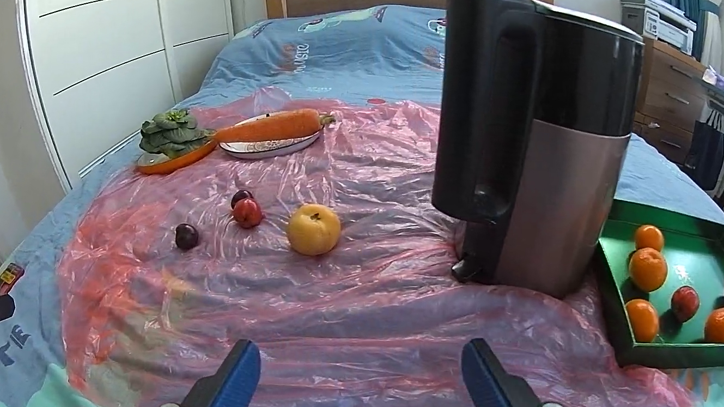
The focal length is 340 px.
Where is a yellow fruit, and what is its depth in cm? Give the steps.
Position in the image: (314, 226)
Edge pixels: (306, 255), (321, 204)
Size in the image = √((321 - 306)² + (255 - 204)²) = 53 px
Real size ≈ 5.2 cm
Depth = focal length × real size / size in the image = 340 × 5.2 / 53 = 33.4 cm
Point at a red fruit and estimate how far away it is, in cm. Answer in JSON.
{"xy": [248, 214], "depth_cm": 35.2}
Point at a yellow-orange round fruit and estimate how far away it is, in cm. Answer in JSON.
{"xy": [647, 266], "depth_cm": 23.4}
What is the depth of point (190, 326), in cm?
26.0
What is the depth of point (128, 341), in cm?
24.4
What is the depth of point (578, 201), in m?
0.206
